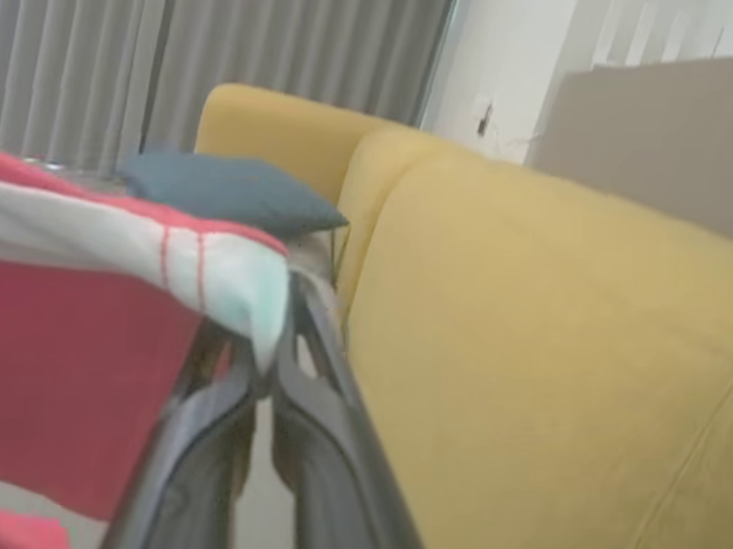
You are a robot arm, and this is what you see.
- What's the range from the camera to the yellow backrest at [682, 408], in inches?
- 13.4 in
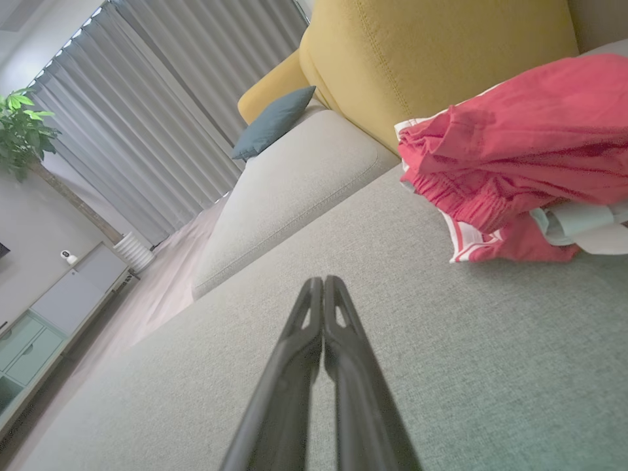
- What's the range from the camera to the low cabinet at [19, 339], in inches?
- 77.1 in
